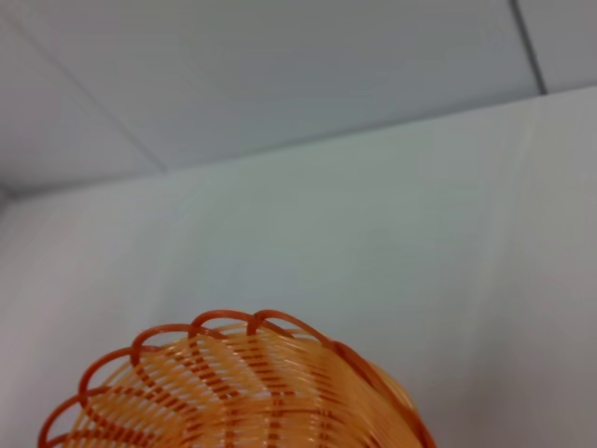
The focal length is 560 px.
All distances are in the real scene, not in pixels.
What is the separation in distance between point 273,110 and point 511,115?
18.8 cm

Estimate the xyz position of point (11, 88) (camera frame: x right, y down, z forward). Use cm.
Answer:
(-29.8, -14.0, 58.0)

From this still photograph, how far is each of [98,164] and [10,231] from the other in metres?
0.229

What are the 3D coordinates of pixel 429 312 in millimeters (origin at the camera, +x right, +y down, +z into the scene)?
(73, 51, 333)

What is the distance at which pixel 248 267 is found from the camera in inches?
18.00

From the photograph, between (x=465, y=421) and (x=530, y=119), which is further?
(x=530, y=119)

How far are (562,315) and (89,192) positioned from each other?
0.590 metres

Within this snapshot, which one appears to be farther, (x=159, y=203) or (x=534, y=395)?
(x=159, y=203)

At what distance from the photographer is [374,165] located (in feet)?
1.431

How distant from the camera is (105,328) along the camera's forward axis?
52.4 cm

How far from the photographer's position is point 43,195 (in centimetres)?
78.3

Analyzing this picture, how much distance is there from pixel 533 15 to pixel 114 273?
0.437 m

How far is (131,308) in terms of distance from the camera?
518mm

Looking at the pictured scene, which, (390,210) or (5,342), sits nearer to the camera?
(390,210)

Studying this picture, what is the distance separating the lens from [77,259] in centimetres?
63.0

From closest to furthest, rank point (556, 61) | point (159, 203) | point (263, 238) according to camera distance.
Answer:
point (556, 61) < point (263, 238) < point (159, 203)

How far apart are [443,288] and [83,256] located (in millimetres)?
437

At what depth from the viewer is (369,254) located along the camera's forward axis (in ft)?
1.272

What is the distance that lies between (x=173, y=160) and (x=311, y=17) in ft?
0.859

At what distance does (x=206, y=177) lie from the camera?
57.3 cm

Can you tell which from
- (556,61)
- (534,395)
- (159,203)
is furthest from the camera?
(159,203)

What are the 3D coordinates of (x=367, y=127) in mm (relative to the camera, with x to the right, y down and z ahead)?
(51, -78, 452)

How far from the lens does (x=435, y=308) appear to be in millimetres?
332
